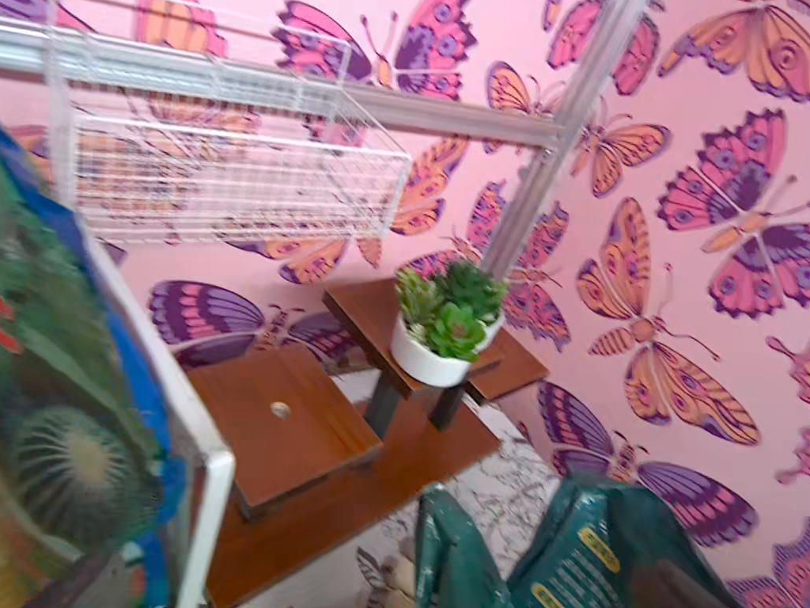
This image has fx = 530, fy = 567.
* **measured depth of the overhanging fertilizer bag located at 58,395:** 0.199 m
* **measured depth of the potted succulent located at 442,328:** 0.467 m
* **sideways offset of the overhanging fertilizer bag located at 58,395 from fingertips:** left 0.120 m
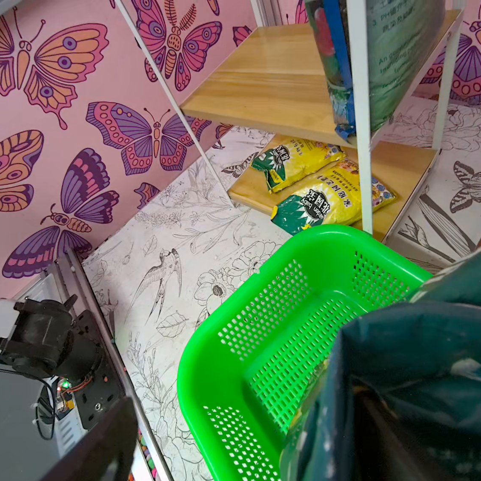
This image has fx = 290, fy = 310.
* **measured depth of the green basket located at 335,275:** 0.384 m
* **sideways offset of the green basket from fingertips:** right 0.115 m
